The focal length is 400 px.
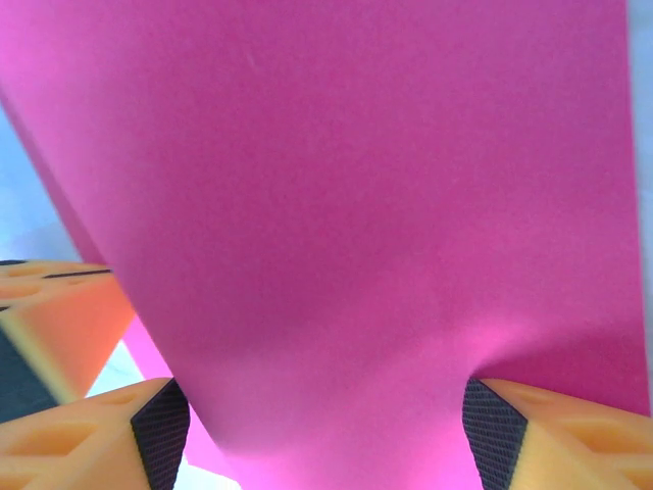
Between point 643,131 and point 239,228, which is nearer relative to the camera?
point 643,131

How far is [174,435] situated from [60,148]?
7.3 cm

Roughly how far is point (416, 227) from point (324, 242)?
0.02 metres

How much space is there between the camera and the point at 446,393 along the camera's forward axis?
9.4cm

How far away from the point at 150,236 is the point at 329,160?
0.05m

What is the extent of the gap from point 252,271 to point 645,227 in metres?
0.08

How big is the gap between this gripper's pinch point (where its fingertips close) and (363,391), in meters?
0.01

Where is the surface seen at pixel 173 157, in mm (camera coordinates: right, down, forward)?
(-33, -20, 89)

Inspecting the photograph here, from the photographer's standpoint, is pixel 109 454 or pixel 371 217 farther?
pixel 371 217

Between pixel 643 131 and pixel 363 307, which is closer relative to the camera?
pixel 643 131

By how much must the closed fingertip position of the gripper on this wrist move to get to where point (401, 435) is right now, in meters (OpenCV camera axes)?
(0.019, 0.013, 0.009)

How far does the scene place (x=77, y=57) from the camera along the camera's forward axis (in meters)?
0.09

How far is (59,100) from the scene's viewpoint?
3.57 inches

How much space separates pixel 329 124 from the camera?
78mm

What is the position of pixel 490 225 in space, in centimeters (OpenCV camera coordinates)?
(3.2, -0.4, 7.6)

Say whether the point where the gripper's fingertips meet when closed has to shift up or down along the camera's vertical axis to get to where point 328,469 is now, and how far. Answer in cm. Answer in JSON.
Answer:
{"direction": "down", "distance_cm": 2.7}

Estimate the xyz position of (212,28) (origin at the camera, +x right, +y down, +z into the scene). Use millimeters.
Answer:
(-21, -42, 76)

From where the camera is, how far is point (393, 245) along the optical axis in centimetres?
8.5

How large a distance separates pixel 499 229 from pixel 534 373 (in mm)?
31

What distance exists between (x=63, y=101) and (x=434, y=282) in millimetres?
92

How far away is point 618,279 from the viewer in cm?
7.0

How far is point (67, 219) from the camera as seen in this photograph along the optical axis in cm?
13.6

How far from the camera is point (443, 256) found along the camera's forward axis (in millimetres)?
82

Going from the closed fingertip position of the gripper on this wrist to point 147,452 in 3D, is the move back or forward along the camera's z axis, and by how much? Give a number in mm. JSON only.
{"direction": "back", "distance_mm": 18}

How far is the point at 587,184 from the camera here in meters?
0.07
